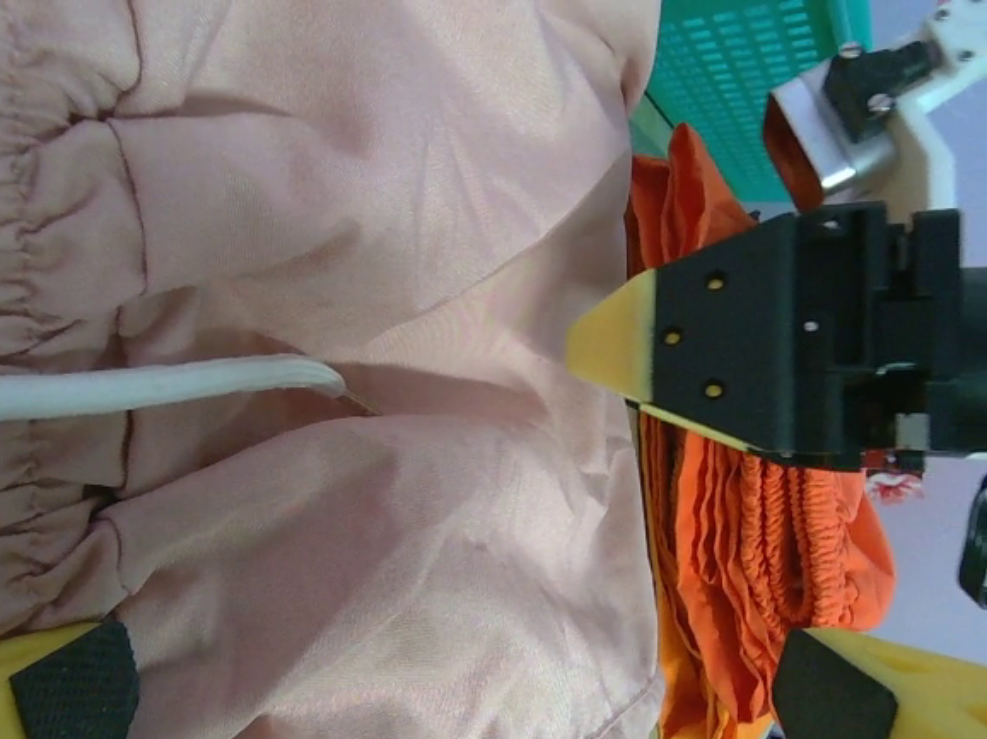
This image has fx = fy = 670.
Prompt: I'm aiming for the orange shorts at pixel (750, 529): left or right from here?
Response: right

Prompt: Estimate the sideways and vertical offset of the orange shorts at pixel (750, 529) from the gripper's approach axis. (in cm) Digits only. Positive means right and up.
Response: 13.7, -12.5

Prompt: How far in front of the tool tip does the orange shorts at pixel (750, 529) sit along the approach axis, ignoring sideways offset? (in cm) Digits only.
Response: 17.5

